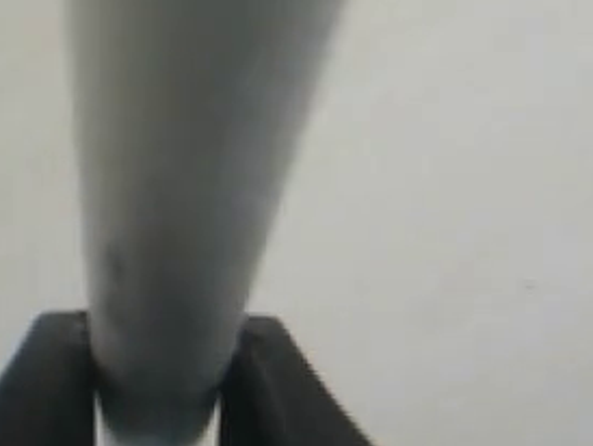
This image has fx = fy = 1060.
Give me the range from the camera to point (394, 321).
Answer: Approximately 298mm.
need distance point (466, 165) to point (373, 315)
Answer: Approximately 47mm.
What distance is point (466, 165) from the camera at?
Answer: Approximately 291mm.
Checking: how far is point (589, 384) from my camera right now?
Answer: Approximately 318mm.
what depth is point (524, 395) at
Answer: Approximately 314mm.
